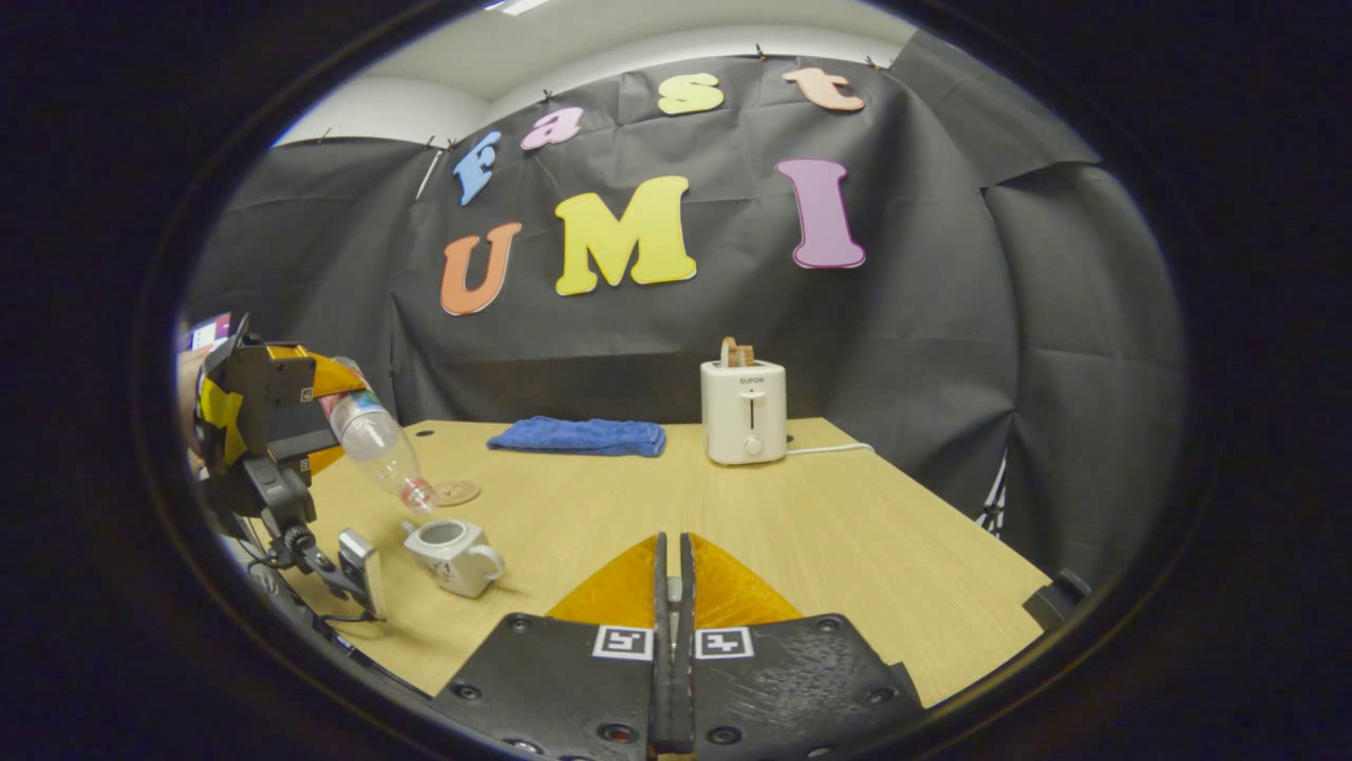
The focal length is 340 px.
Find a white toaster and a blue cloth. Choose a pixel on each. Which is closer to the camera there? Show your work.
White toaster: pixel (744, 410), depth: about 48.9 cm
Blue cloth: pixel (542, 434), depth: about 64.4 cm
Compare the depths: 48.9 < 64.4
Closer: white toaster
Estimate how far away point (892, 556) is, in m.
0.225
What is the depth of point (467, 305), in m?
0.829
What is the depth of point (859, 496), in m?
0.356
